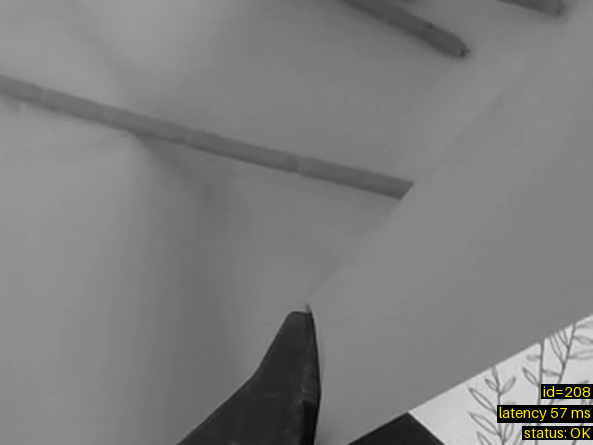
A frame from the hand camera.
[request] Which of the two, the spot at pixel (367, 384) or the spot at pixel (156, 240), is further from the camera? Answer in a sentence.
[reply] Checking the spot at pixel (367, 384) against the spot at pixel (156, 240), the farther from the camera turns out to be the spot at pixel (156, 240).
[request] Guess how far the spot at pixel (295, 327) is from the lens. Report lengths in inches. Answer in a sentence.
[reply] The spot at pixel (295, 327) sits 5.4 in from the camera.
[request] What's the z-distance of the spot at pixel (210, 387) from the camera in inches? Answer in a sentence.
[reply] In camera coordinates, the spot at pixel (210, 387) has a depth of 7.9 in.
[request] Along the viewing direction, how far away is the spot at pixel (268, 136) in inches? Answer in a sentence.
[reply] The distance from the camera to the spot at pixel (268, 136) comes out to 8.4 in.
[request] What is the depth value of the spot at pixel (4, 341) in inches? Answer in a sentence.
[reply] In this image, the depth of the spot at pixel (4, 341) is roughly 8.0 in.
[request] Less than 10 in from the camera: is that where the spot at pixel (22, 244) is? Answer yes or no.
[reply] yes
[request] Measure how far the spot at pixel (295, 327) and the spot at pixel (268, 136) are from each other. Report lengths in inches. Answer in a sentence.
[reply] Measured in 3D, the distance from the spot at pixel (295, 327) to the spot at pixel (268, 136) is 3.4 in.
